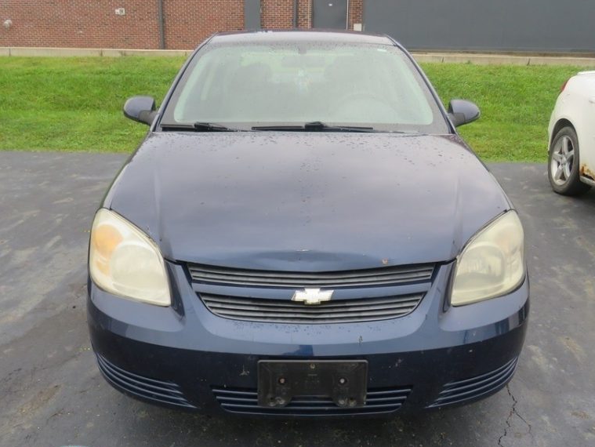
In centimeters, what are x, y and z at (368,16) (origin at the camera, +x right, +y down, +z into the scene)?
(237, -685, 1933)

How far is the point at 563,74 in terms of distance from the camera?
12.6 m

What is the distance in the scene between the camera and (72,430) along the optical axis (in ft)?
7.71

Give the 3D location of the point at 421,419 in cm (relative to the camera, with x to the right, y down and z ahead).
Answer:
(53, 83, 243)

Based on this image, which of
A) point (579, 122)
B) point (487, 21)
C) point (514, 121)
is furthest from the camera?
point (487, 21)

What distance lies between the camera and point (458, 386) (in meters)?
2.00

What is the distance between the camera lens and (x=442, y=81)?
11.8m

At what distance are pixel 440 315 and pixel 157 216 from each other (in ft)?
3.48

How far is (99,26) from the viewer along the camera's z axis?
20.2 meters

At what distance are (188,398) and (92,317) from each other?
457 mm

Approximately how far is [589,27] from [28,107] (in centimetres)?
1692

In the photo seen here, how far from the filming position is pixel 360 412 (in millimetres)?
1955

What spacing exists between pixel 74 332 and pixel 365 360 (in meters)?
1.92

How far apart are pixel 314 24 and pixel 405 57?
17.2m

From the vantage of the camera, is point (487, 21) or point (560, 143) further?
point (487, 21)

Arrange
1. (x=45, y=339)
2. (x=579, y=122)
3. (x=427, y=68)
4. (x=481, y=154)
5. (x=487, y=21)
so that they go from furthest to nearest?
(x=487, y=21) → (x=427, y=68) → (x=481, y=154) → (x=579, y=122) → (x=45, y=339)

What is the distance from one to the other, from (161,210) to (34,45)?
21257mm

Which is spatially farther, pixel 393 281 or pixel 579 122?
pixel 579 122

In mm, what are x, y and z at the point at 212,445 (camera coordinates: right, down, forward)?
(-336, 881, 2266)

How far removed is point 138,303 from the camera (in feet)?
6.52

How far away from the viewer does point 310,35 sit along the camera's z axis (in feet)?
12.2

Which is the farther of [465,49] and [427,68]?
[465,49]

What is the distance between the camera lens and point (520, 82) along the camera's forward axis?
38.8 ft
